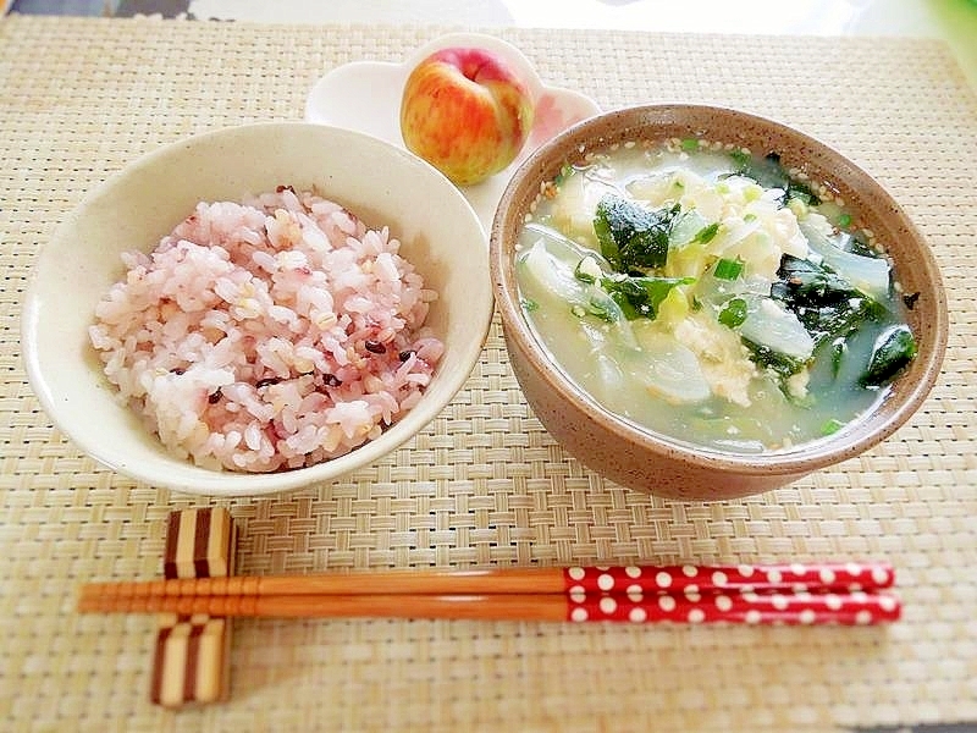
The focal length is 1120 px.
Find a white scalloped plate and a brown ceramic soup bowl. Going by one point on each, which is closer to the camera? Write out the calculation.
White scalloped plate: pixel (386, 84), depth ≈ 40.8 cm
Brown ceramic soup bowl: pixel (662, 450), depth ≈ 27.5 cm
Depths: 27.5 < 40.8
Closer to the camera: brown ceramic soup bowl
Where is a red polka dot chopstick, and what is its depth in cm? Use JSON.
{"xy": [536, 593], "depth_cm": 29.1}
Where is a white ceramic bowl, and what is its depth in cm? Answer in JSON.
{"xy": [235, 177], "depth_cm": 34.5}
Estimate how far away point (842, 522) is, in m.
0.321
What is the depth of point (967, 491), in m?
0.328
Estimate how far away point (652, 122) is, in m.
0.343
